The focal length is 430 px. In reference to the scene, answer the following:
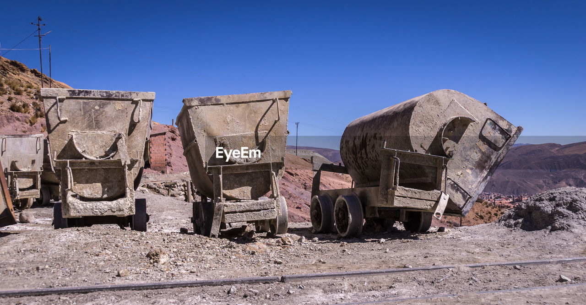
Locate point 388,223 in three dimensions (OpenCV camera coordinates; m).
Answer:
(2.28, 1.69, 10.35)

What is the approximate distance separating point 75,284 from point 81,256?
3.44ft

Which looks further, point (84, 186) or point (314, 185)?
point (314, 185)

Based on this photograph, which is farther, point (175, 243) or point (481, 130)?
point (481, 130)

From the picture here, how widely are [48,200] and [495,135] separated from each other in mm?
14449

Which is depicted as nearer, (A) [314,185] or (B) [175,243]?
(B) [175,243]

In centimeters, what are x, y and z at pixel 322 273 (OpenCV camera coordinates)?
(33, 137, 491)

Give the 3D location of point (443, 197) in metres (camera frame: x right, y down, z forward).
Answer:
(2.73, 0.82, 7.87)

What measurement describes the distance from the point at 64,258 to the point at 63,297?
59.6 inches

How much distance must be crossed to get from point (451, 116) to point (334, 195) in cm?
324

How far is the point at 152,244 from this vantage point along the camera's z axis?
636 centimetres

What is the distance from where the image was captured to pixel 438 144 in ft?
27.0

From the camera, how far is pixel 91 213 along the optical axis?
22.9ft

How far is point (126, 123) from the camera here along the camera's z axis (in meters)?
7.42

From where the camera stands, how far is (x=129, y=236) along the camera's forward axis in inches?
263

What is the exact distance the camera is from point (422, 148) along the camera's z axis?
8.16 metres

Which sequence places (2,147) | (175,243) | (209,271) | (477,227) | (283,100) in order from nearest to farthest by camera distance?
(209,271) < (175,243) < (283,100) < (477,227) < (2,147)

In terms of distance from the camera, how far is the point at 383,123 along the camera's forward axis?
30.0 ft

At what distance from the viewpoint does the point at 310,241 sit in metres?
8.24

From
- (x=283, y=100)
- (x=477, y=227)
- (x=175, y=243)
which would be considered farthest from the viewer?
(x=477, y=227)

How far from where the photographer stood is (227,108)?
7.77m

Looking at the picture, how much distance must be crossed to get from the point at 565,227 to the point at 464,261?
8.84 feet

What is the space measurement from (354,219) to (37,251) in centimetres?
533
